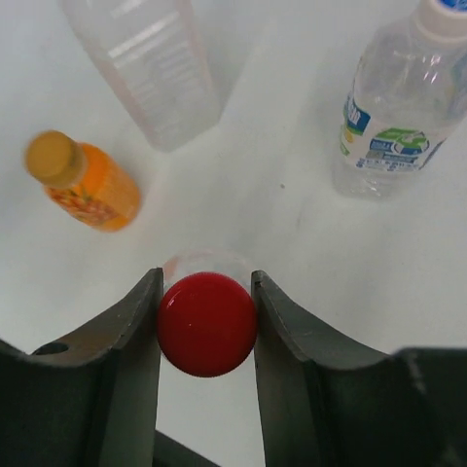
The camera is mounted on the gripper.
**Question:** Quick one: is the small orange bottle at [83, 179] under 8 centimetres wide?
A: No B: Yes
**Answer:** B

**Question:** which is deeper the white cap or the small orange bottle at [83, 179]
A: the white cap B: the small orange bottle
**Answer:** B

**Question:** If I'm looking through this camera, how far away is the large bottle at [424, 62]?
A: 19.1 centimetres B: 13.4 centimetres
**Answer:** A

